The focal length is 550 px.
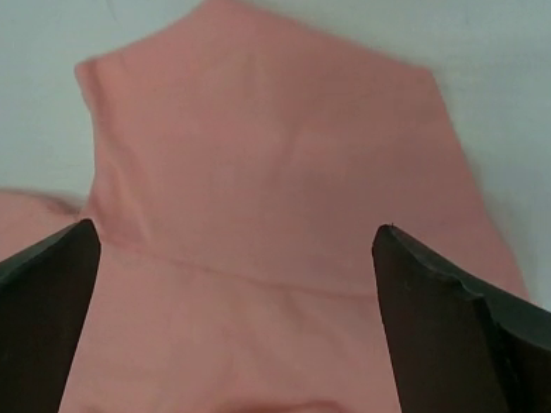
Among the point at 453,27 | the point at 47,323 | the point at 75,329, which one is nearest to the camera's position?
the point at 47,323

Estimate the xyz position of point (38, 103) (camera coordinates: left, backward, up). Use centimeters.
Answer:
(14.4, -32.8, 6.3)

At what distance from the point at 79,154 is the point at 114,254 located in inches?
2.47

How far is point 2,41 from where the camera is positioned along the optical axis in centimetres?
33.2

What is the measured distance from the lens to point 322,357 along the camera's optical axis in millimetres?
283

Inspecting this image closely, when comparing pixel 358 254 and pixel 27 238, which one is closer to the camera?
pixel 358 254

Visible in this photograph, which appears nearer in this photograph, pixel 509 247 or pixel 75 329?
pixel 75 329

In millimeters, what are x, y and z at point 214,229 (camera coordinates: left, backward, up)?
(32, -295, -12)

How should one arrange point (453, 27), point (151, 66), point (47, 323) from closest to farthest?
point (47, 323) < point (453, 27) < point (151, 66)

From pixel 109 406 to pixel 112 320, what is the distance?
55 mm

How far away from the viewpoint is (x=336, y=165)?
26.8 centimetres

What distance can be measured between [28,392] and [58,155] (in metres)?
0.245

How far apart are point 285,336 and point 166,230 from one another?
8.6 centimetres

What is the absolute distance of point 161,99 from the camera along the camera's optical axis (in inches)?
11.65

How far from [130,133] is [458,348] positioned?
24.7cm

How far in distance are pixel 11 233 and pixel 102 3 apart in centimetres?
15.5

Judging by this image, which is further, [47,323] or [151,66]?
[151,66]

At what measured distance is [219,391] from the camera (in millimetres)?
307

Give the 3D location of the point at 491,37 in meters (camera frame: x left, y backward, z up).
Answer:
(-0.093, -0.236, 0.073)

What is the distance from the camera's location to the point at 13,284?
0.098 metres

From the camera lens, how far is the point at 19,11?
32.5 cm

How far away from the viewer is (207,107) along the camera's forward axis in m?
0.287

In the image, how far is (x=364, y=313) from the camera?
0.272 m
